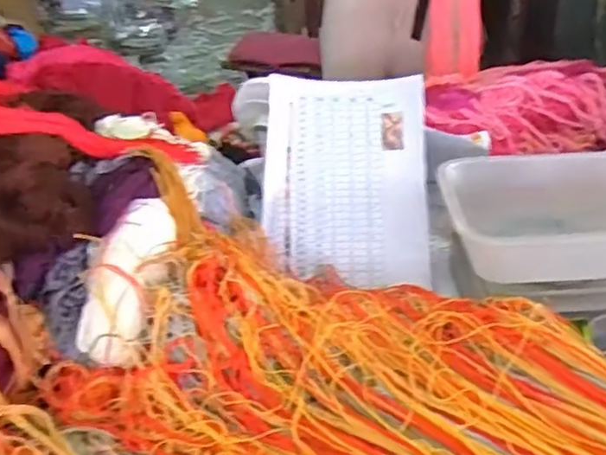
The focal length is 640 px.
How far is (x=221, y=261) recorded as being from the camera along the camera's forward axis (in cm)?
63.9

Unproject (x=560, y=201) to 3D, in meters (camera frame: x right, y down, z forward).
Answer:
(0.326, -0.032, 0.790)

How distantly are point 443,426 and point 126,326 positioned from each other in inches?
11.52

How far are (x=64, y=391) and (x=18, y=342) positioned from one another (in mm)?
63

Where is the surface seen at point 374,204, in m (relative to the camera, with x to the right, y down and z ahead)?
(0.084, -0.027, 0.738)

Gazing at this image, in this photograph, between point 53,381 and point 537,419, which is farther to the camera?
point 53,381

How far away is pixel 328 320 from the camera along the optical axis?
0.62m

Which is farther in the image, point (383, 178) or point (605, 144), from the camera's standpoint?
point (605, 144)

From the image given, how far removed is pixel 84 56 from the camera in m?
1.02

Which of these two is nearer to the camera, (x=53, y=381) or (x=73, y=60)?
(x=53, y=381)

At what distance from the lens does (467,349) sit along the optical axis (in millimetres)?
603

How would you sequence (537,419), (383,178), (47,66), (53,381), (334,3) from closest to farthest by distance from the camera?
1. (537,419)
2. (53,381)
3. (383,178)
4. (47,66)
5. (334,3)

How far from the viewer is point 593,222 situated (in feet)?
2.54

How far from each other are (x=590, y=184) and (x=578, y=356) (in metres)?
0.27

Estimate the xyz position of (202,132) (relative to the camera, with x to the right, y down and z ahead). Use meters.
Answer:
(-0.173, -0.165, 1.123)

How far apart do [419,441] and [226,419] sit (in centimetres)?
17.0

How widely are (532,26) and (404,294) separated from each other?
81.61 inches

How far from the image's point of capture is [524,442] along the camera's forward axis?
530 mm

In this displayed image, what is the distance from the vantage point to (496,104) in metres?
1.04

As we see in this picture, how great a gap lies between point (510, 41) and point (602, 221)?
194.7cm

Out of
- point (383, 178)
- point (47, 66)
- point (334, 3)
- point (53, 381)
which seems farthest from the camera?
point (334, 3)

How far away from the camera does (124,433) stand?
1.888 feet

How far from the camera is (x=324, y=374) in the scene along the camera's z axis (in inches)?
23.04
